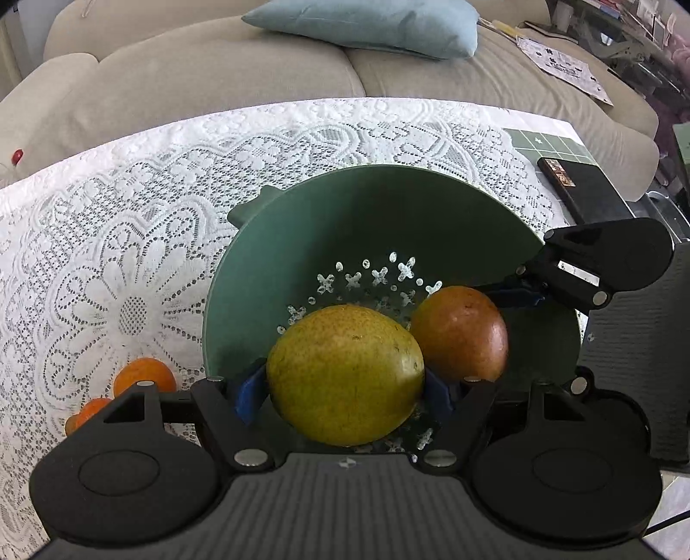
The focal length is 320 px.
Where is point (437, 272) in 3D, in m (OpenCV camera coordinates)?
(0.068, -0.012, 0.236)

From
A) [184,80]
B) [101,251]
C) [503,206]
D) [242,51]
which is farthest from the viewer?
[242,51]

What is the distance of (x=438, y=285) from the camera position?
239 millimetres

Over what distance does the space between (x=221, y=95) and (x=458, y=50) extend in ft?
1.312

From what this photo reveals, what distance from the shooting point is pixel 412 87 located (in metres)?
0.442

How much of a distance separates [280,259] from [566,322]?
0.567 ft

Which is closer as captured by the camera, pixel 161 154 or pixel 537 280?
pixel 537 280

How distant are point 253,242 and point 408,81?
45.2 centimetres

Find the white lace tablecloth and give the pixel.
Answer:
(108, 258)

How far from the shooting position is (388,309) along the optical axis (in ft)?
0.771

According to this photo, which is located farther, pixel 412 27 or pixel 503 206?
pixel 412 27

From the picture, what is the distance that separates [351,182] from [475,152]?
24.1 cm

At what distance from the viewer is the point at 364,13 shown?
41.5cm

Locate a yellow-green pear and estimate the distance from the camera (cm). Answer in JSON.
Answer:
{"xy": [345, 374], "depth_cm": 11.0}

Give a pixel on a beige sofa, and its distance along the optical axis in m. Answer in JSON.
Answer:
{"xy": [215, 77], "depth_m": 0.407}

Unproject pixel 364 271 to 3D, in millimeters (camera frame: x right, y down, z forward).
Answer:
(14, -13, 243)

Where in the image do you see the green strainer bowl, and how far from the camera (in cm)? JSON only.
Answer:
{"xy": [345, 224], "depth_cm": 20.6}

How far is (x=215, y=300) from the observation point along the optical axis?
0.143 m

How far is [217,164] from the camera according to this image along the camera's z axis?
304mm

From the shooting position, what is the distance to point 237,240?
0.155m

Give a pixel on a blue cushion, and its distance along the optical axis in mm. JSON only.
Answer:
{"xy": [367, 21], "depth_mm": 426}

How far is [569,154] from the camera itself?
1.269 ft

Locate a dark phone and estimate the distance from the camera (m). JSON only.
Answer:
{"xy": [581, 189], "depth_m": 0.321}
